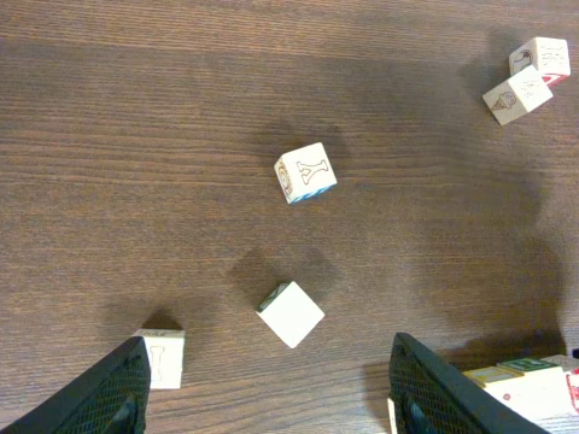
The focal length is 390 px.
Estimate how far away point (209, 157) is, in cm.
28.3
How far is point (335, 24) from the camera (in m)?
0.316
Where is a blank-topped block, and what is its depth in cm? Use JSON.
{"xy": [288, 311], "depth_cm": 24.6}
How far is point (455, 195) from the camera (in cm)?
31.2
